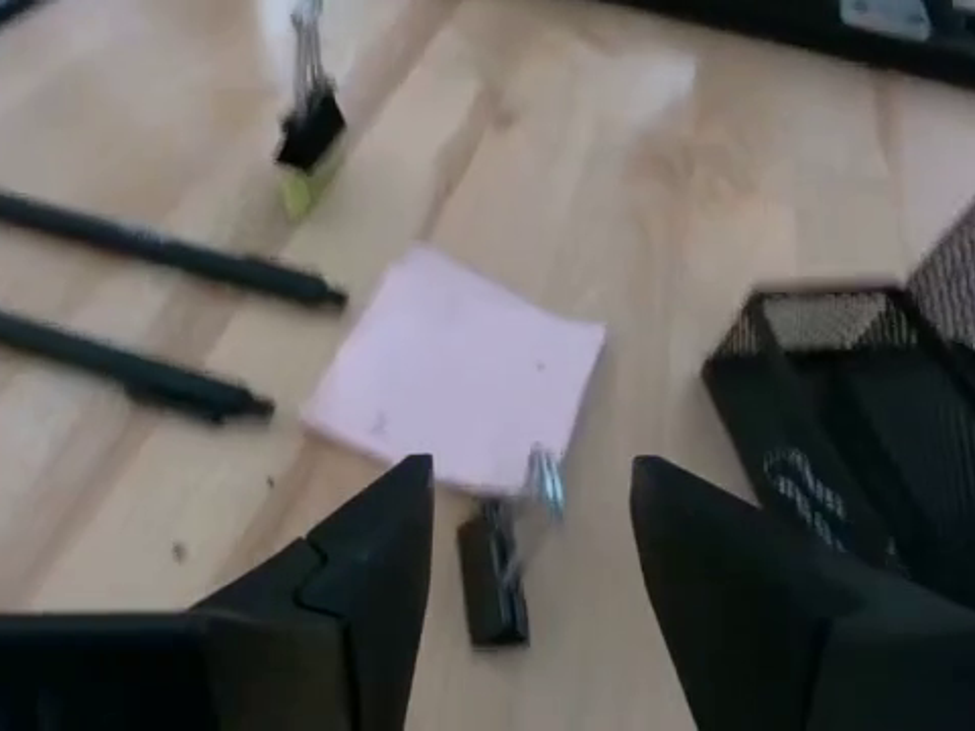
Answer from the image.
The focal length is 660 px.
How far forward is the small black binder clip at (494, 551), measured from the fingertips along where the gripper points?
Approximately 37 millimetres
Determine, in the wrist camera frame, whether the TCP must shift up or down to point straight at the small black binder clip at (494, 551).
Down
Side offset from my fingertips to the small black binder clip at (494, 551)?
Left by 4 millimetres
